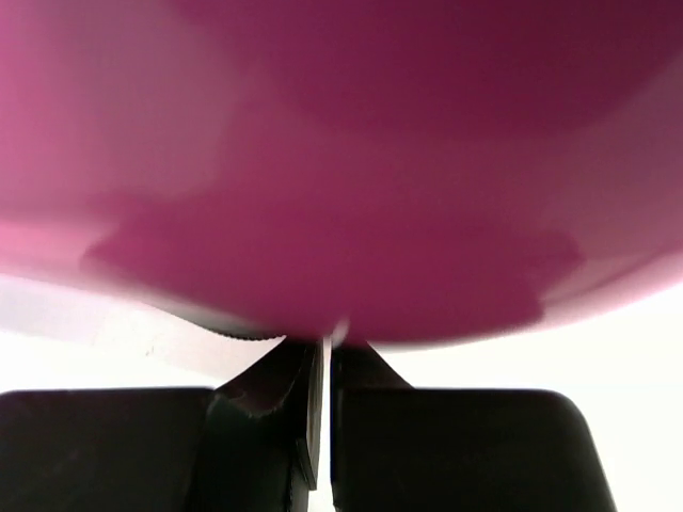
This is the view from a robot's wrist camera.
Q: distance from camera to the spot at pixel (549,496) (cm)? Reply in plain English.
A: Somewhere near 2.9 cm.
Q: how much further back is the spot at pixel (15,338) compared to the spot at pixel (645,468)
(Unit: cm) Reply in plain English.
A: The spot at pixel (15,338) sits 4.8 cm further back.
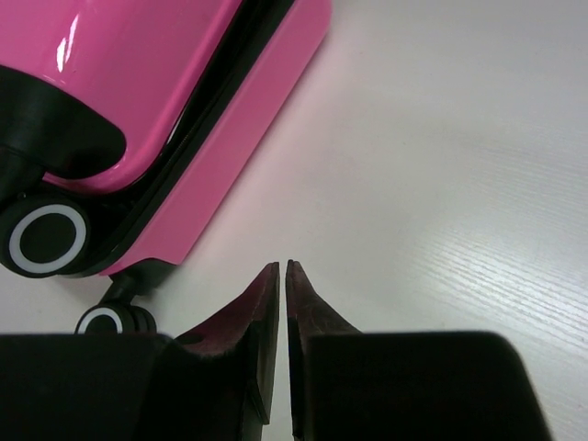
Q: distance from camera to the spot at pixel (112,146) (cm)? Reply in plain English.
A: Somewhere near 25.3 cm.
